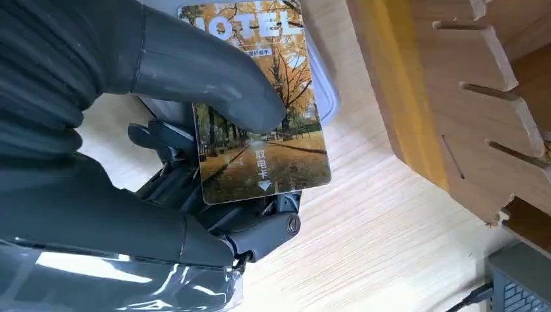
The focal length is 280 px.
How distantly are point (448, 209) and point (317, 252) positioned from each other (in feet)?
0.607

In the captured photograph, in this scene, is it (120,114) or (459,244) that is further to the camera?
(459,244)

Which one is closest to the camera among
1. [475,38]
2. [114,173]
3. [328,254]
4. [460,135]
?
[475,38]

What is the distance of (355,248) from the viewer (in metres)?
0.357

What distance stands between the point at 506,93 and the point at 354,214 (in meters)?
0.232

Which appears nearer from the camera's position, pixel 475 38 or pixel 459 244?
pixel 475 38

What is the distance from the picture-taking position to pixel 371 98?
25.6 centimetres

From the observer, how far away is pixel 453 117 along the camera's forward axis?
152 millimetres

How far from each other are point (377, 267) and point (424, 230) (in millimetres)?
81

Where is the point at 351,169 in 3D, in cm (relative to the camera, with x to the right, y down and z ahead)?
(7.8, 1.2, 29.3)

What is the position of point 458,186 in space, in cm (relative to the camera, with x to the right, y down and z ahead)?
(12.6, 2.0, 19.2)

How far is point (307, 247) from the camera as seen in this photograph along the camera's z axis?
13.15 inches

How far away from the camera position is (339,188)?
0.301 meters

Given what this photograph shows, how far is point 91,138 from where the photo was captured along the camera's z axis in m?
0.215

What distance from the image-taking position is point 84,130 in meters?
0.210

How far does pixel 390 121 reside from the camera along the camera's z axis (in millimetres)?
250

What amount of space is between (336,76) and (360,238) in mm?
210
